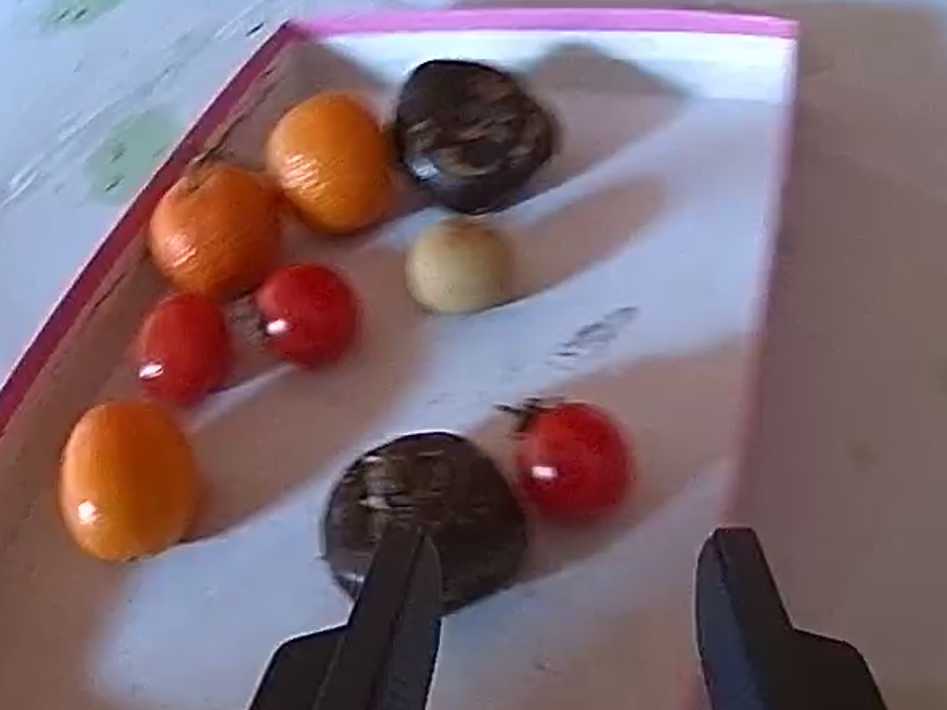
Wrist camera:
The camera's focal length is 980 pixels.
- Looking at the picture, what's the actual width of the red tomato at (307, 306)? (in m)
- 0.027 metres
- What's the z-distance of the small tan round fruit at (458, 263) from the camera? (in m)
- 0.254 metres
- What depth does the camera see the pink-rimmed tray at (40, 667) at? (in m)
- 0.206 metres
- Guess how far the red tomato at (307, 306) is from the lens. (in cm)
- 25.1 centimetres
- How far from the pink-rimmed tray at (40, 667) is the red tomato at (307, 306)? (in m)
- 0.118 metres
